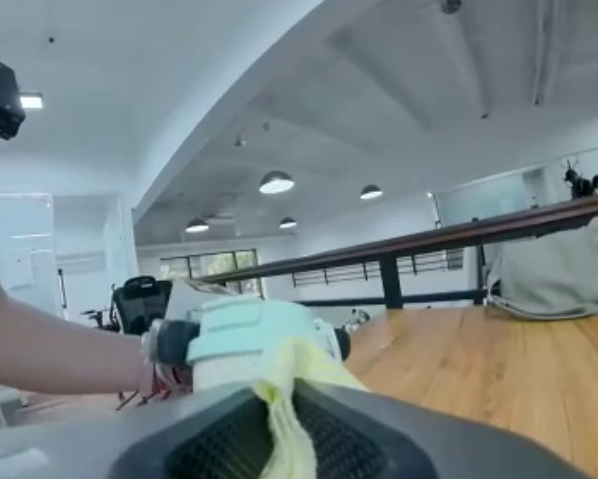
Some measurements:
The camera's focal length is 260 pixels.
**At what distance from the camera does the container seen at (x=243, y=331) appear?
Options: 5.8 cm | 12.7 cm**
12.7 cm

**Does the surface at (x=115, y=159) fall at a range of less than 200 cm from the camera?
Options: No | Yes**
No

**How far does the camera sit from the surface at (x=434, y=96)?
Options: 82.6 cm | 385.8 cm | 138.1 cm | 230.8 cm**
385.8 cm

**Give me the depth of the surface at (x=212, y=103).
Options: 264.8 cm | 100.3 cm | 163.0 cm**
163.0 cm

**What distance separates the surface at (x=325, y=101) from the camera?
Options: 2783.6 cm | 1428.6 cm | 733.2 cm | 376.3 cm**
376.3 cm

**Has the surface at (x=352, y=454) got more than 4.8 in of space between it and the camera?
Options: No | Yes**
No

